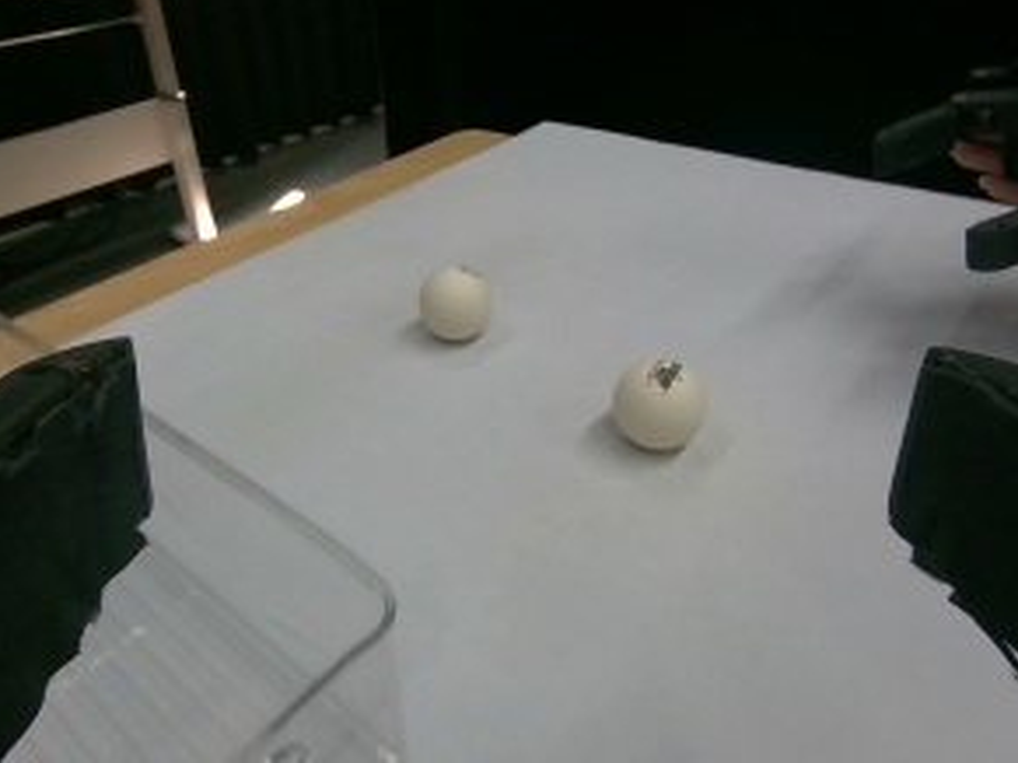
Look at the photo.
As far as I can tell, the white ball at column 662, row 386 is 320 mm from the camera.
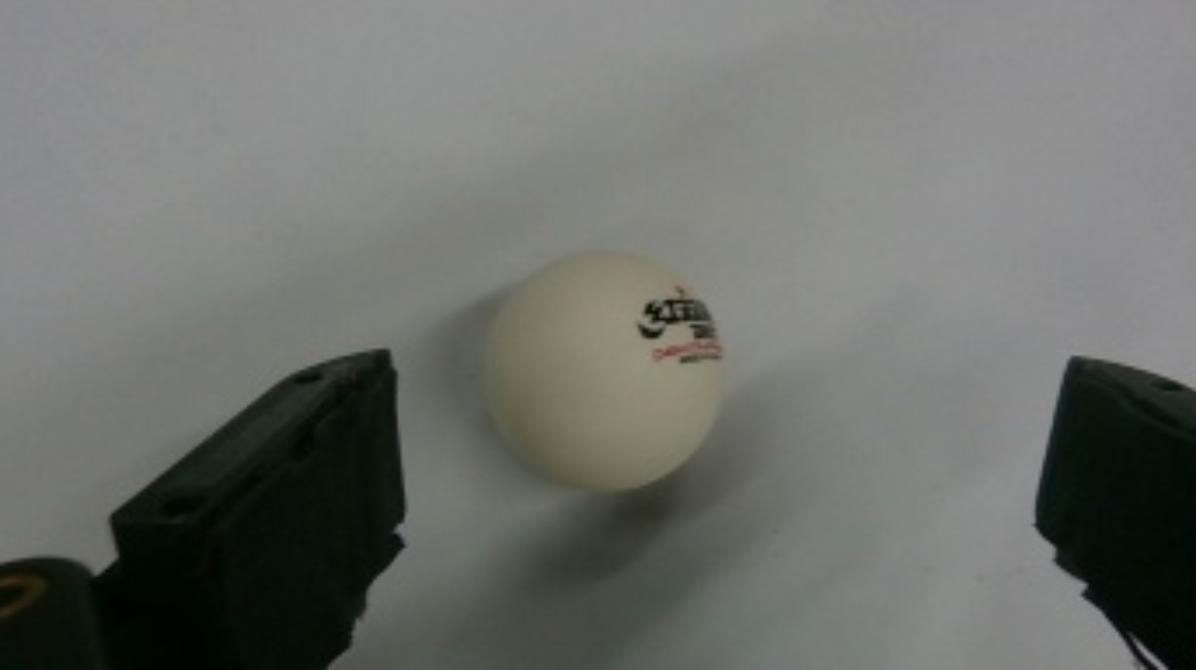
As far as I can tell, the white ball is 110 mm from the camera.
